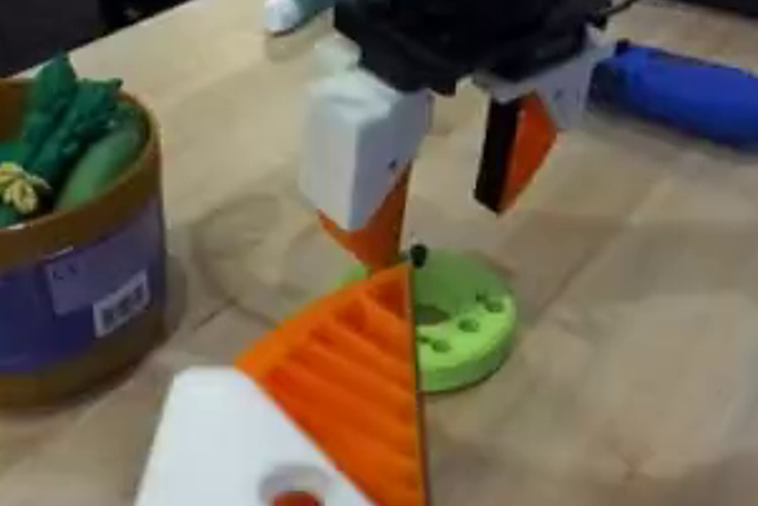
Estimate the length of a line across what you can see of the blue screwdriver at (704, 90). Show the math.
Actual span: about 4.7 cm
Edge pixels: (691, 135), (713, 63)
Span in the image = sqrt((713 - 691)^2 + (135 - 63)^2) = 75 px
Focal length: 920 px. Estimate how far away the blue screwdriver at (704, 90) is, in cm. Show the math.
Distance = focal length * actual span / span in the image = 920 * 4.7 / 75 = 57.7 cm
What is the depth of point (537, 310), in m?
0.456
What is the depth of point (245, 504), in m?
0.147
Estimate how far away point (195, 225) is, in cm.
52.0
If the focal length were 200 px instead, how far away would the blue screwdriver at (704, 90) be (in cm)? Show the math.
Distance = focal length * actual span / span in the image = 200 * 4.7 / 75 = 12.5 cm
